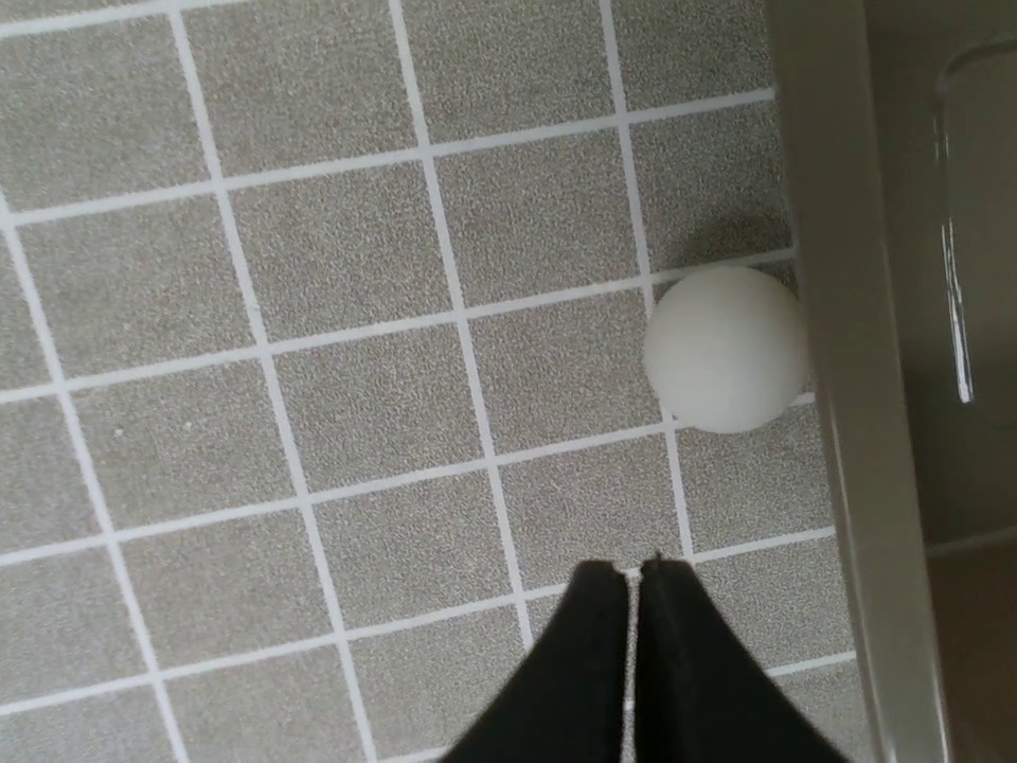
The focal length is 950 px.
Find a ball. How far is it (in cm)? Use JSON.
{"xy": [725, 340], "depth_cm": 22.0}
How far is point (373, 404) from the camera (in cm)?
23.7
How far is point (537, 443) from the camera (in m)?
0.246
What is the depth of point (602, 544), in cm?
25.5
